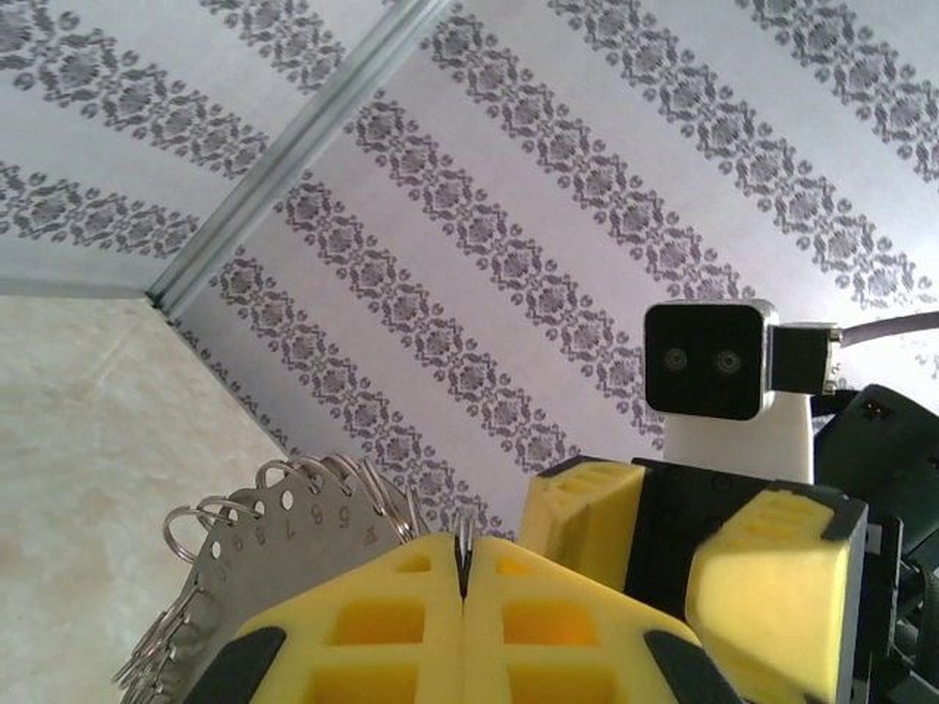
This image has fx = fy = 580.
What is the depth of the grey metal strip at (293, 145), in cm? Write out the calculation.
Actual span ~ 4.4 cm
Opposite edges: (282, 135), (310, 160)
Span in the image = sqrt((310 - 282)**2 + (160 - 135)**2) = 38 px
Distance from the camera = focal length * actual span / span in the image = 580 * 4.4 / 38 = 67.2 cm
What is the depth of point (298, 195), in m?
0.731
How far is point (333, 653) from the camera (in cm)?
6.0
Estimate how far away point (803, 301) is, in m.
0.638
